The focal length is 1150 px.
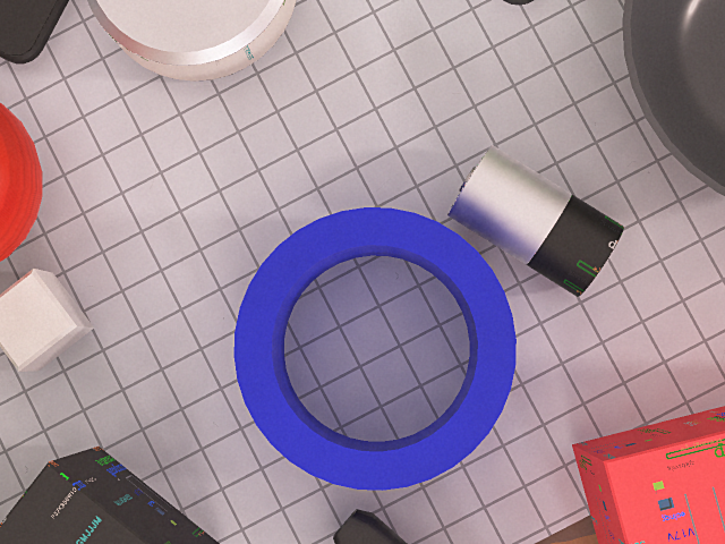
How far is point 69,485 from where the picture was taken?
402 millimetres

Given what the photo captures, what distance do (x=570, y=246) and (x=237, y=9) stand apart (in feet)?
0.518

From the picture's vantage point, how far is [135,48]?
450 millimetres

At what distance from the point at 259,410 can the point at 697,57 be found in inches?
8.95

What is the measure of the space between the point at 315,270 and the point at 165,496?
11.4cm

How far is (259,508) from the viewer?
1.538 ft

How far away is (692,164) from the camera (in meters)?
0.430

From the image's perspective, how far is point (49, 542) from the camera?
0.400 meters

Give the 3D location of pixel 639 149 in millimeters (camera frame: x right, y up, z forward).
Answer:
(113, 50, 475)

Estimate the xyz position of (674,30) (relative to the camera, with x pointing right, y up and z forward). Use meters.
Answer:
(0.126, 0.097, 0.468)

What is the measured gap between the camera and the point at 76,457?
43.3 cm

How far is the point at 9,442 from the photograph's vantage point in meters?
0.474

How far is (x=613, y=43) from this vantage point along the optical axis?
18.82 inches

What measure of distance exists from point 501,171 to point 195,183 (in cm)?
12.8

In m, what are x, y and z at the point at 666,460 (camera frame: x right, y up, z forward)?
(0.103, -0.064, 0.394)

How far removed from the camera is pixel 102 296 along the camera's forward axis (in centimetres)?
47.7

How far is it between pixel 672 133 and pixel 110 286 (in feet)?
0.766
